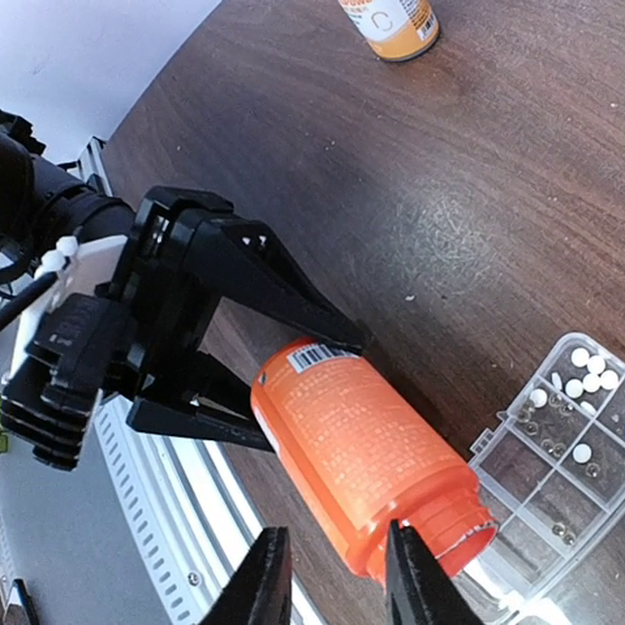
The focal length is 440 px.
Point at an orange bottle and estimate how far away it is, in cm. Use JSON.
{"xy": [369, 465], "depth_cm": 12.8}
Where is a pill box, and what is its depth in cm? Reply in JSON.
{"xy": [620, 537], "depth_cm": 14.2}
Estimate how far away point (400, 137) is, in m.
0.265
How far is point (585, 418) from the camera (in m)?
0.167
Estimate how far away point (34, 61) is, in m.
0.452
